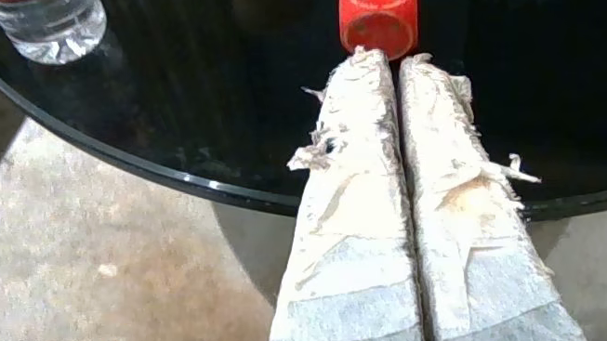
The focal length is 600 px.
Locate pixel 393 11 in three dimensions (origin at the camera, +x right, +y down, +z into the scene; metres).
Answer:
(0.054, -0.097, 0.355)

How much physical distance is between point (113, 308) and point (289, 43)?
20.29 inches

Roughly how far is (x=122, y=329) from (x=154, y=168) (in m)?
0.476

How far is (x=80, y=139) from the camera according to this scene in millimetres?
384

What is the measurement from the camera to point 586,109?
35.4cm

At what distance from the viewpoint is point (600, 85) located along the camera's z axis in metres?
0.363

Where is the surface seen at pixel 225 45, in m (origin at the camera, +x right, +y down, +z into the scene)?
(-0.055, -0.088, 0.419)

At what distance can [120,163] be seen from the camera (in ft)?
1.227

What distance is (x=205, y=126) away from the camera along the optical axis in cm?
37.8

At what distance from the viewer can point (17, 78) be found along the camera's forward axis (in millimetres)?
422

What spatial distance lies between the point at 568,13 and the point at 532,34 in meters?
0.036

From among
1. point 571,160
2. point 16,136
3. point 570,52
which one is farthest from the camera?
point 16,136

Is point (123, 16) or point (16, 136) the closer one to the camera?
point (123, 16)

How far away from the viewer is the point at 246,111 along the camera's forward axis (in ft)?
1.252

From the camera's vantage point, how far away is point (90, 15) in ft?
1.353

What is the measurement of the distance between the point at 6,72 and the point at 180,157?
0.161 meters

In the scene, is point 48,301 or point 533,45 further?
point 48,301

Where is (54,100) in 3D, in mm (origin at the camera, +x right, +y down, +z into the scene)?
(-166, -47, 405)

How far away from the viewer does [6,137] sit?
0.981 m

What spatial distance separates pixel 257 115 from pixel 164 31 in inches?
4.45

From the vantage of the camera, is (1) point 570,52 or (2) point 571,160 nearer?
(2) point 571,160

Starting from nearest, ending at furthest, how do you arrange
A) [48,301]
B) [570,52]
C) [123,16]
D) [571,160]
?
[571,160] → [570,52] → [123,16] → [48,301]

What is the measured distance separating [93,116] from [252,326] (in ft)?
1.425
